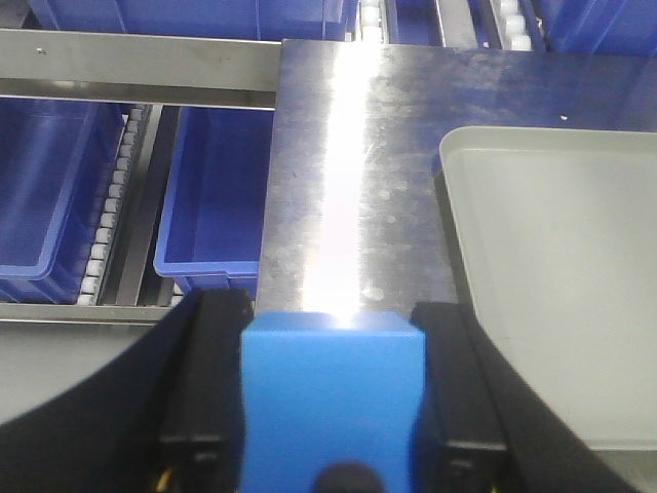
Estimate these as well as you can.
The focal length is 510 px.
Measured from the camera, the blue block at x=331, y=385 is 9 cm away.
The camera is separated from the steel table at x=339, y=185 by 38 cm.
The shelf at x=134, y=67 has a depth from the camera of 55 cm.
